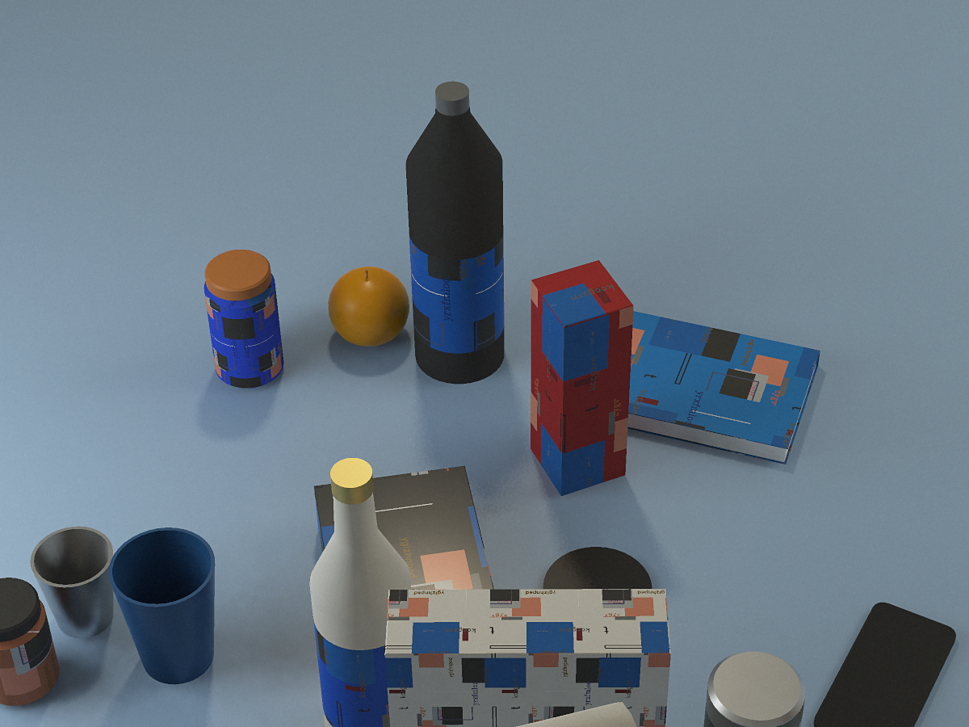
Input: Check whether the distance from the camera to pixel (878, 632) is below 300 cm. Answer yes or no.
Output: yes
Input: Tell me the distance between the camera and the book at (718, 387).
Output: approx. 189 cm
Input: So how far away from us is the cup at (165, 578) in this picture?
Output: approx. 167 cm
Input: how far away is the bottle at (456, 243) from the camera in this shot
Output: approx. 181 cm
